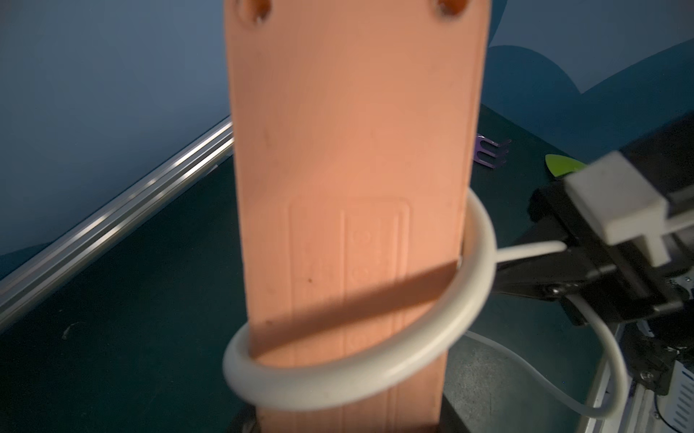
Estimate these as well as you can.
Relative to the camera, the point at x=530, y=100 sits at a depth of 0.543 m.
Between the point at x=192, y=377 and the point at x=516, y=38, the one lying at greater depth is the point at x=516, y=38.
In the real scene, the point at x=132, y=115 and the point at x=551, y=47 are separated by 0.729 m, point to point.
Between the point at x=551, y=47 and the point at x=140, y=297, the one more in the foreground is the point at x=140, y=297.
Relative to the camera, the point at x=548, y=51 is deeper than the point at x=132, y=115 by 0.144 m.
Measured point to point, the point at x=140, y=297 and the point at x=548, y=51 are 0.836 m apart.
